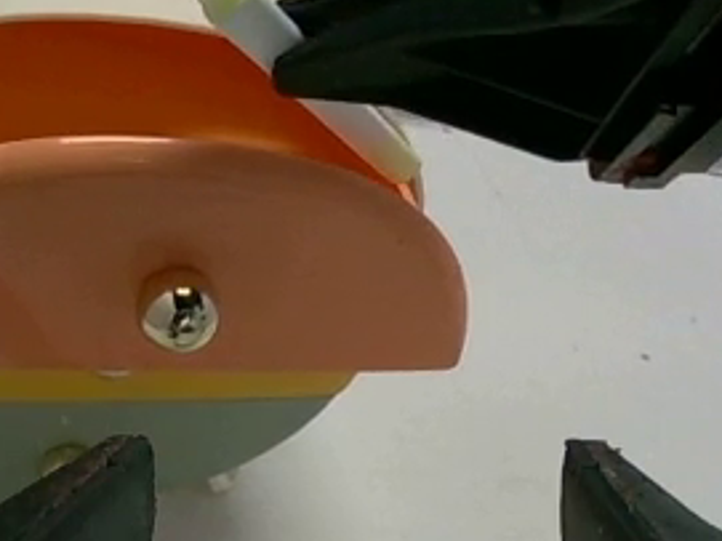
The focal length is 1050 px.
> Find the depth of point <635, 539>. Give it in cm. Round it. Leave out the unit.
10
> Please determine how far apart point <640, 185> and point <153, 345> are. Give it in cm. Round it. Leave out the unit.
14
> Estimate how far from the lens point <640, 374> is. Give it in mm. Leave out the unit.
679
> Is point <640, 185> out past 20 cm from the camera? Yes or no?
Yes
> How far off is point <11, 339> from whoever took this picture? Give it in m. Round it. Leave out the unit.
0.29
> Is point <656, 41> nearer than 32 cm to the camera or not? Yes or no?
Yes
